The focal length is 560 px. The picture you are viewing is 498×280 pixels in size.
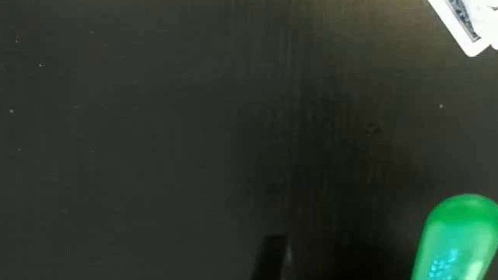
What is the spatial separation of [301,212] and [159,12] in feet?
0.334

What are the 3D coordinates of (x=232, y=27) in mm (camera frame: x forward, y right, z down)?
(241, -6, -46)

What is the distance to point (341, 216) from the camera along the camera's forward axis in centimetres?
24.2

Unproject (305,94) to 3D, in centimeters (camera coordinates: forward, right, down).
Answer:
(24.0, 2.4, -1.9)

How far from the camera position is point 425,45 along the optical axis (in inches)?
9.19

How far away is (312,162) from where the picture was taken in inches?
9.52

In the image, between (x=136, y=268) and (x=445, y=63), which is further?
(x=136, y=268)

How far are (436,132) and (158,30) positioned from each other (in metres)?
0.124

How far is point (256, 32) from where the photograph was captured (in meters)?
0.241

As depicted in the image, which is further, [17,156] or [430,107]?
[17,156]

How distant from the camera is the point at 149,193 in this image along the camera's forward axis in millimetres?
250

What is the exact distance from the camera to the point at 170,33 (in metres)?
0.244

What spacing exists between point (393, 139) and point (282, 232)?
0.207 ft

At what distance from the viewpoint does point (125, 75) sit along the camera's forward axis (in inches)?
9.75

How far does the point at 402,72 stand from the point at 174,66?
0.095 m

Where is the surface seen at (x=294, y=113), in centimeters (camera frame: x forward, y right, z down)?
(24.1, 2.0, -1.1)

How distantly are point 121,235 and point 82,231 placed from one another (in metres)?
0.017

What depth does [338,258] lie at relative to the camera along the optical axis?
244 mm

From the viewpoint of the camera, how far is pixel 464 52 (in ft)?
0.760

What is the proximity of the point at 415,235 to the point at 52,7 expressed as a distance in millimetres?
178
